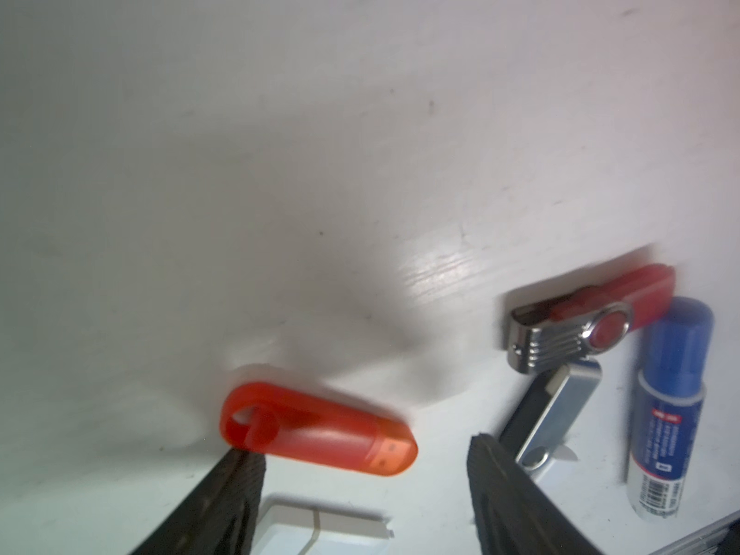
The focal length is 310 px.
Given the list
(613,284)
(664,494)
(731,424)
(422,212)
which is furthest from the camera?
(731,424)

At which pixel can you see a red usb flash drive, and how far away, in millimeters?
[314,428], 89 millimeters

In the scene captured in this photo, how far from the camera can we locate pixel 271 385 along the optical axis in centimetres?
8.7

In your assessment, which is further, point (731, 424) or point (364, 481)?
point (731, 424)

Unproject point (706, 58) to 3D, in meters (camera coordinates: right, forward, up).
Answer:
(0.076, 0.069, 0.046)

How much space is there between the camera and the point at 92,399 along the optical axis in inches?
3.02

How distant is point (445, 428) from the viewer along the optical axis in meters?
0.11

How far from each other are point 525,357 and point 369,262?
0.184 feet

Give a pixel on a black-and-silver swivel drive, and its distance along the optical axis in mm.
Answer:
(549, 419), 109 mm

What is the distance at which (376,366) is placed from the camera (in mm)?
93

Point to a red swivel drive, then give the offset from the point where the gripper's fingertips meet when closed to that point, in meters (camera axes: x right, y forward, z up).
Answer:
(593, 321), offset (0.066, -0.004, 0.037)

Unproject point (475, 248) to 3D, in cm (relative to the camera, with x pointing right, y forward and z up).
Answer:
(2.8, 8.1, 0.7)

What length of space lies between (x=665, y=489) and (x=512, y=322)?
13.1cm

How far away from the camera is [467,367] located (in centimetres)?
10.1

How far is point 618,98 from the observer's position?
6.9 centimetres

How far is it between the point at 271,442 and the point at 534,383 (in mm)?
90

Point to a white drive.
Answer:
(323, 533)

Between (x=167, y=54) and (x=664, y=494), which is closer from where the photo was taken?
(x=167, y=54)

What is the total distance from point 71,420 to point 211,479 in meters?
0.04

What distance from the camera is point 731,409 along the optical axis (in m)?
0.16

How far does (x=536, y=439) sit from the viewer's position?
0.11 meters

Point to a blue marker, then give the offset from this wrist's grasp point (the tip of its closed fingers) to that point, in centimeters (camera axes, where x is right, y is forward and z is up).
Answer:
[669, 398], offset (11.1, 2.0, 0.7)
